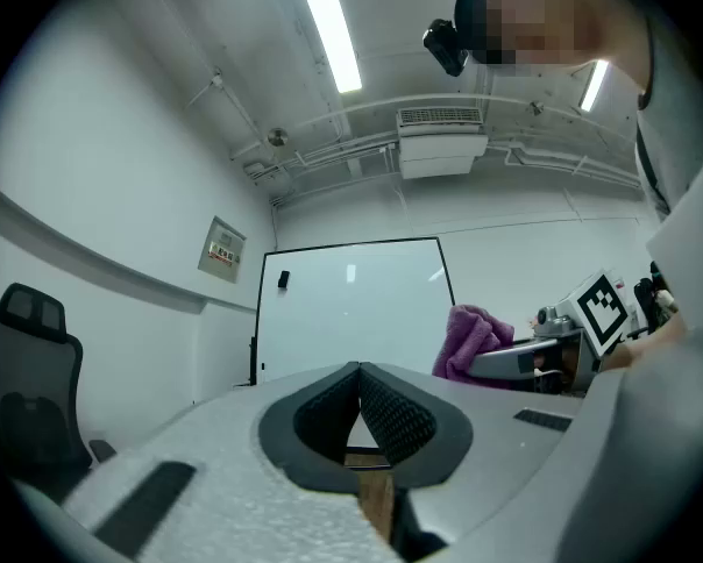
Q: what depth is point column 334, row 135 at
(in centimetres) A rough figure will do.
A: Around 168 centimetres.
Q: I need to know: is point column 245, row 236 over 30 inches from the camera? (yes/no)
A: Yes.
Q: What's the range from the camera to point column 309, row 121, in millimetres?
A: Around 1334 millimetres.
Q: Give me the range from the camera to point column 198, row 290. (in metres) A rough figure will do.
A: Around 1.20 metres.
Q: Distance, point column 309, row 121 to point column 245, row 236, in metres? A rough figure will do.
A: Around 1.40 metres.
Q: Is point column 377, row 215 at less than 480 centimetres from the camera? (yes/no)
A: Yes.
